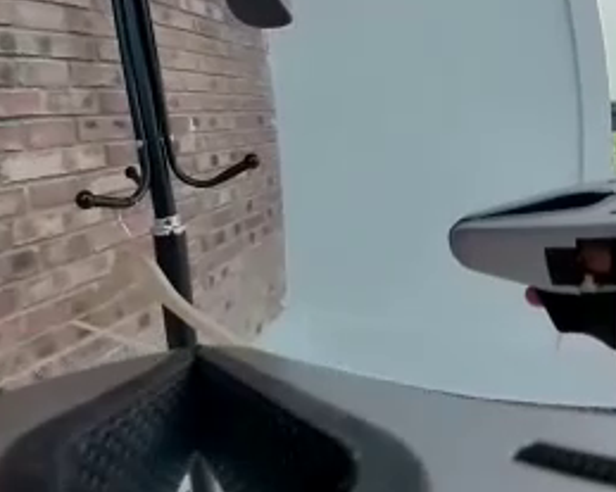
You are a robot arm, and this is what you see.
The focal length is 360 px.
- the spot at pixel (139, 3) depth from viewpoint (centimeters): 37.2
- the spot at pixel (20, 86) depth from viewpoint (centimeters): 45.4
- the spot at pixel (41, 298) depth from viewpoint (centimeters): 56.9
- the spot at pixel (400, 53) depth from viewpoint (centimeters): 115.9
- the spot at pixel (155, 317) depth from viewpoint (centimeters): 88.3
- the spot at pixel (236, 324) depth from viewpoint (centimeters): 129.4
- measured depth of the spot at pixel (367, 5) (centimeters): 113.4
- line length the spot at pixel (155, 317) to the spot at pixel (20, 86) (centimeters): 64.7
